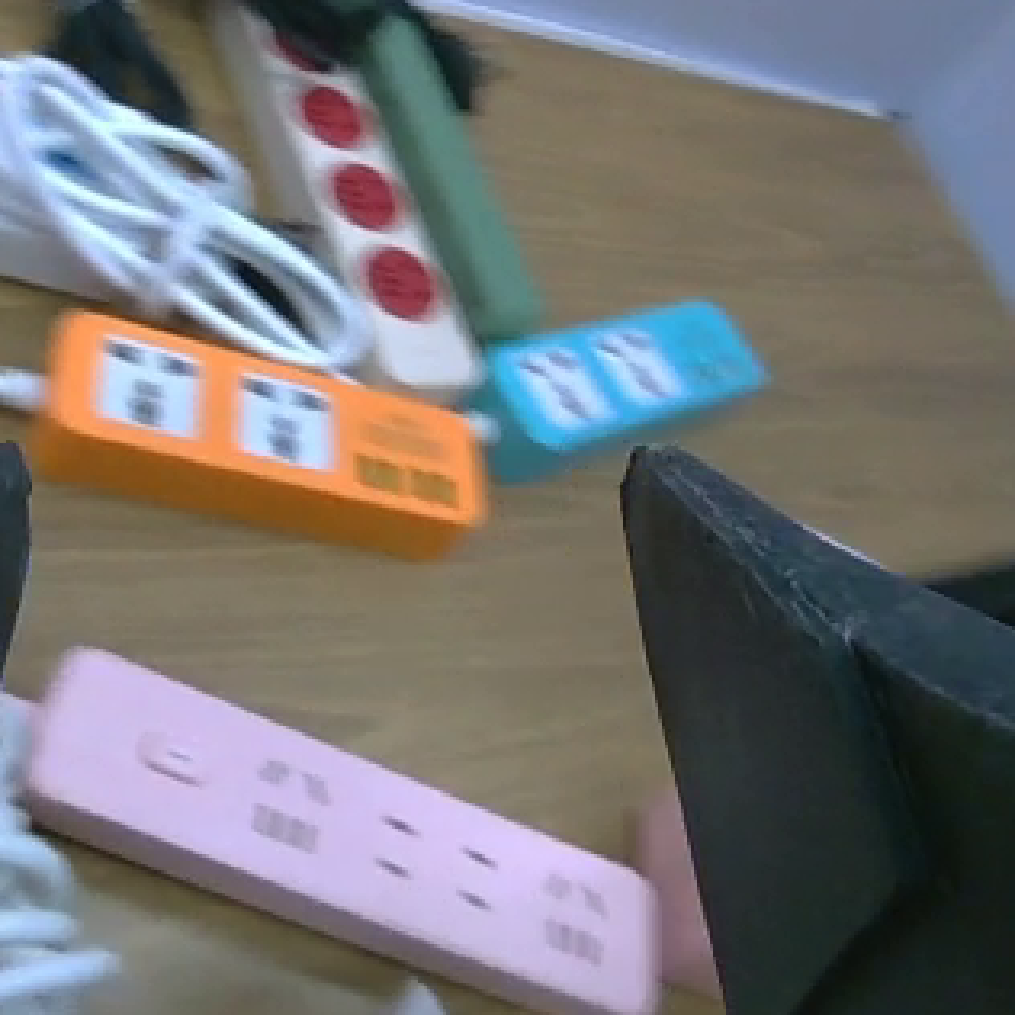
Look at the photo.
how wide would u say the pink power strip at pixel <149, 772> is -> 4.7 cm
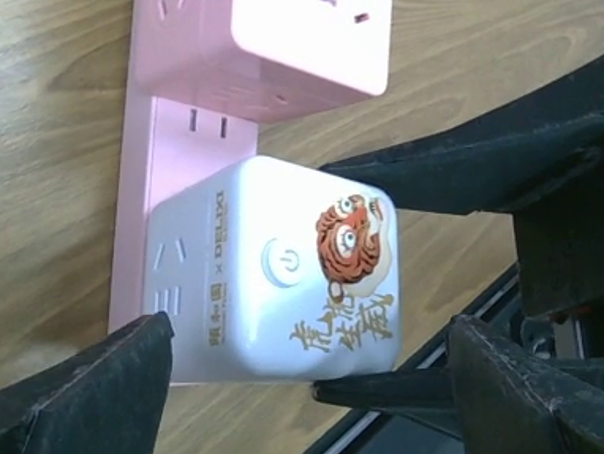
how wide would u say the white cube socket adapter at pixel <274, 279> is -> 7.3 cm
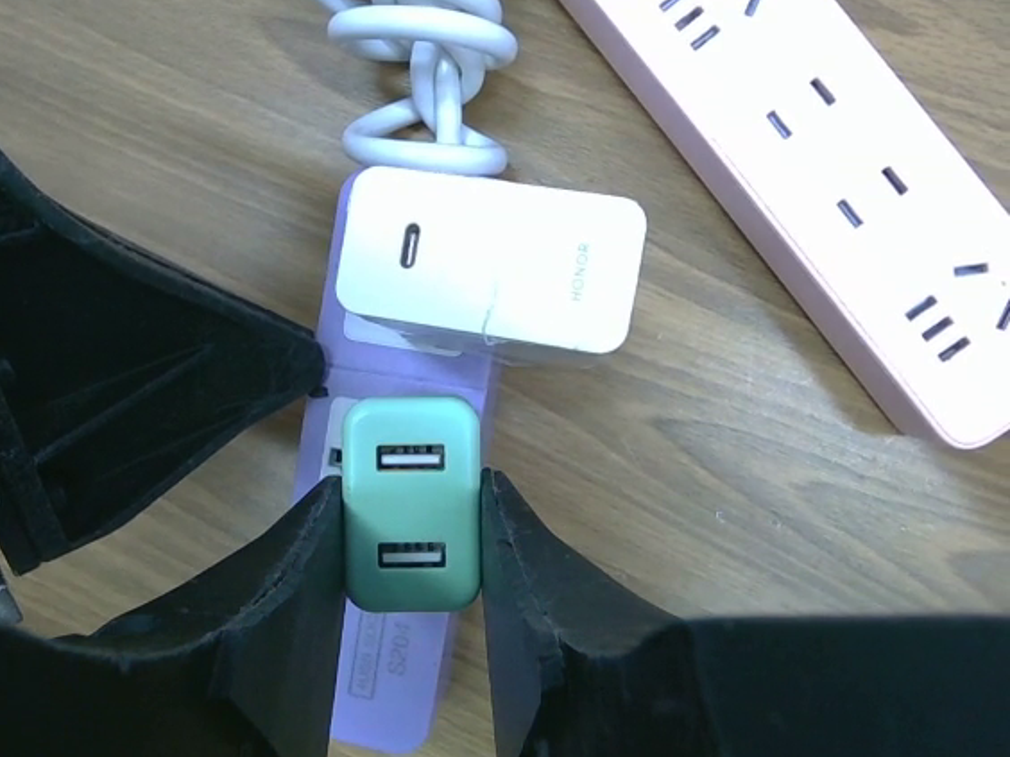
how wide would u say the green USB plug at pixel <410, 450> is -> 2.5 cm
